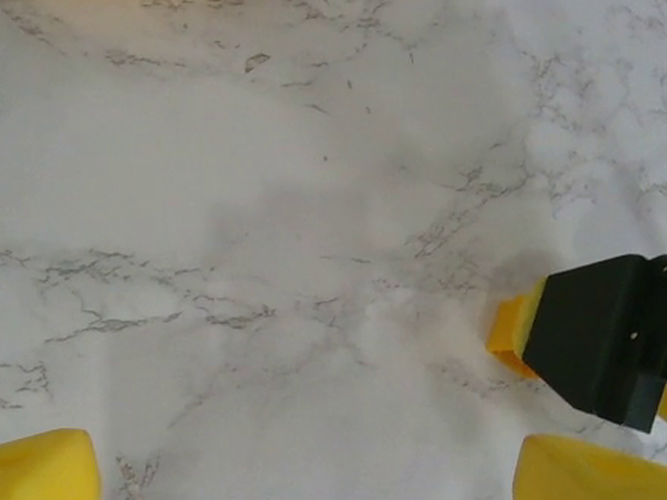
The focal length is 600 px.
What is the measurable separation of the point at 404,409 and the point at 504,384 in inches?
2.63

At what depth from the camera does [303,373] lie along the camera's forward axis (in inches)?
9.54

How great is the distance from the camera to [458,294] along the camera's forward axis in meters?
0.30

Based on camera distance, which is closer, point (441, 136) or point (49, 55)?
point (49, 55)

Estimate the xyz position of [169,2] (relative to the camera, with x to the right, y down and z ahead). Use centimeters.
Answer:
(-6.5, -9.8, 23.7)

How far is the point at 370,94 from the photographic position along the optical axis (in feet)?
0.95

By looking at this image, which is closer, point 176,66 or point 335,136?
point 176,66

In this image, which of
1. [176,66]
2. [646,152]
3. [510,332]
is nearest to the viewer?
[176,66]

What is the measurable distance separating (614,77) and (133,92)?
1.090ft

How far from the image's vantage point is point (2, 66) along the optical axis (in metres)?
0.20

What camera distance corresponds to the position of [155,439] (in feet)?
0.67

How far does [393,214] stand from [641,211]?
0.21 m

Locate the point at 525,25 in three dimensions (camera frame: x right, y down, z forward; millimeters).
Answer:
(114, -134, 369)

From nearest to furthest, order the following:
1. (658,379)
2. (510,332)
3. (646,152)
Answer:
1. (658,379)
2. (510,332)
3. (646,152)

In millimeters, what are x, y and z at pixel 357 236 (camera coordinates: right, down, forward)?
(10, -6, 270)

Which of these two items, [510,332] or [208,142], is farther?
[510,332]

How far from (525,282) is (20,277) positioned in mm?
249

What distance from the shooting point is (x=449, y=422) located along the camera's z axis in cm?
28.1

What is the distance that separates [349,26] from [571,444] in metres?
0.24

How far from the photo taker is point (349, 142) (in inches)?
10.89

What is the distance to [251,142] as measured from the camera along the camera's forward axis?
0.812 ft

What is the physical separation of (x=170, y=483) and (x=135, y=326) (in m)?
0.06

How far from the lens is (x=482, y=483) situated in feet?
0.94
